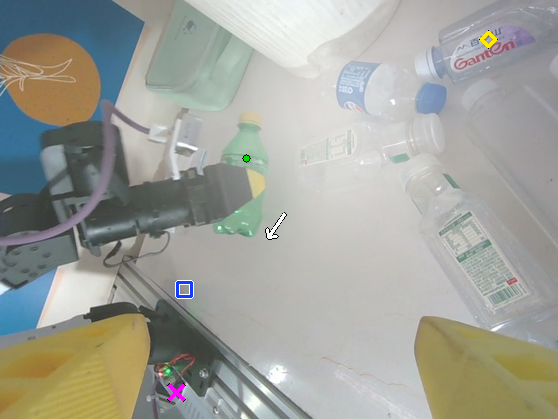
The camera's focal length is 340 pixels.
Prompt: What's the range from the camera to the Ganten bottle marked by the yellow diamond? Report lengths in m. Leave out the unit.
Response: 0.296

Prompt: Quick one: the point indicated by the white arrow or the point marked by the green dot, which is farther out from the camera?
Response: point indicated by the white arrow

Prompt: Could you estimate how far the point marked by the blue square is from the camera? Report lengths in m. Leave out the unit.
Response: 0.599

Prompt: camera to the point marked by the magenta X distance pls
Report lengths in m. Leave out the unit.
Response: 0.545

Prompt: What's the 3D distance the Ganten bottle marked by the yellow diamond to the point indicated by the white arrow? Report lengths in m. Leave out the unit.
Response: 0.335

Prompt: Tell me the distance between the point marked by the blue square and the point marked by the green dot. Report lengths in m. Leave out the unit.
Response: 0.299

